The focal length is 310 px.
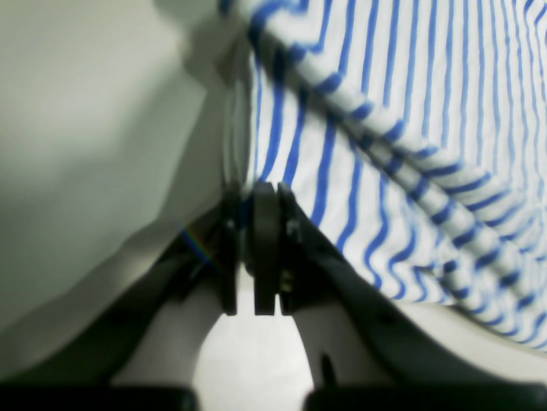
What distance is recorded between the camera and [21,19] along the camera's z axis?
0.375 feet

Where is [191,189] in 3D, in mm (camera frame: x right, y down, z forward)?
(-37, -7, 135)

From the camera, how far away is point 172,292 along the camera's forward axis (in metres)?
0.067

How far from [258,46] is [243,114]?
0.036 metres

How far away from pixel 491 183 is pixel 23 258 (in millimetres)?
260

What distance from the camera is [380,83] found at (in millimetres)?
195

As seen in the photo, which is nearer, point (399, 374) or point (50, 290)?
point (399, 374)

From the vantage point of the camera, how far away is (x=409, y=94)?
20.5cm

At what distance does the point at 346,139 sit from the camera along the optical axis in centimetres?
16.4

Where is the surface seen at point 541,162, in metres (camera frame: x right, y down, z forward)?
(0.210, -0.034, 0.255)

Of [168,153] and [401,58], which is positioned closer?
[168,153]

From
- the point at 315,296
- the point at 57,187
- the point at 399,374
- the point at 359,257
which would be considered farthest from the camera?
the point at 359,257

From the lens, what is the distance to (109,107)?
12.5 cm

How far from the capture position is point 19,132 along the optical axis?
11.0 cm

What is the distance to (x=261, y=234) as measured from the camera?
0.094 meters

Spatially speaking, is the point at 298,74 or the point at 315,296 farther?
the point at 298,74

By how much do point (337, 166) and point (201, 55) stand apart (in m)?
0.085

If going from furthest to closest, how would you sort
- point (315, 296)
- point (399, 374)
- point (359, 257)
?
point (359, 257), point (315, 296), point (399, 374)

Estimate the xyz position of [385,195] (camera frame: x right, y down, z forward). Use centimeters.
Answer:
(6.0, -0.5, 17.2)

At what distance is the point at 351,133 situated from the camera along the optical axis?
168 mm

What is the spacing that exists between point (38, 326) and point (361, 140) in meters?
0.170

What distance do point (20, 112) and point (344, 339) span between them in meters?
0.135

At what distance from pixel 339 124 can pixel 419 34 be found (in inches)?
4.47
